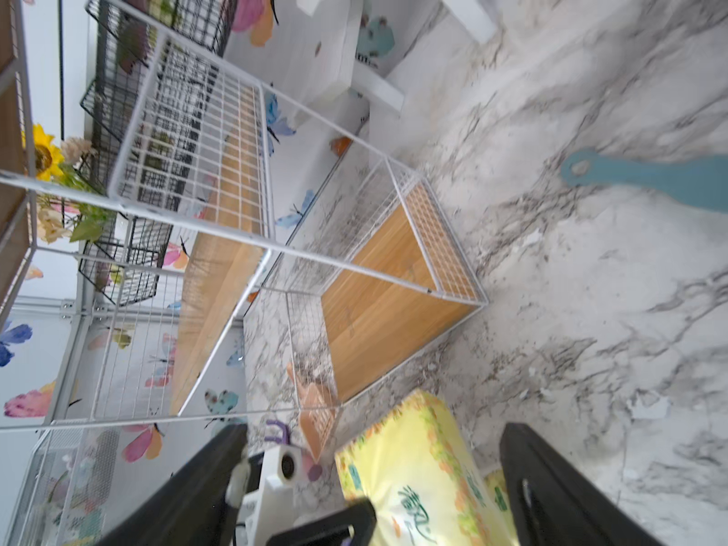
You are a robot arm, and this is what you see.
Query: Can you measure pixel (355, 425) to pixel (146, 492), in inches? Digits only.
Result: 22.6
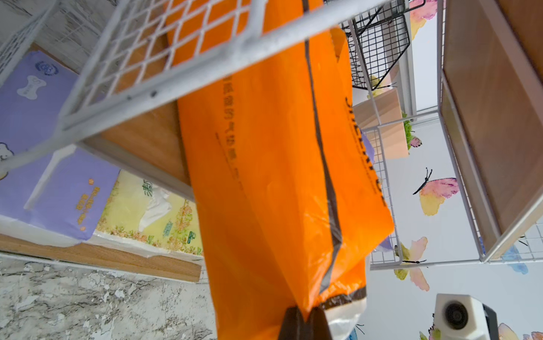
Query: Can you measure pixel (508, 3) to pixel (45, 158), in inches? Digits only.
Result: 13.2
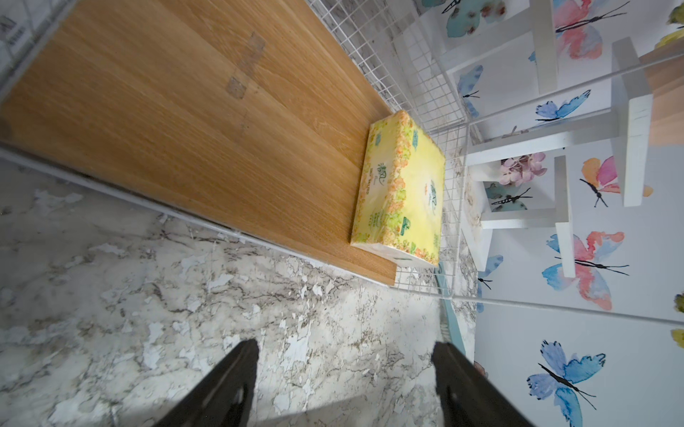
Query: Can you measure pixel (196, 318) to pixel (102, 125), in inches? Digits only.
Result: 4.2
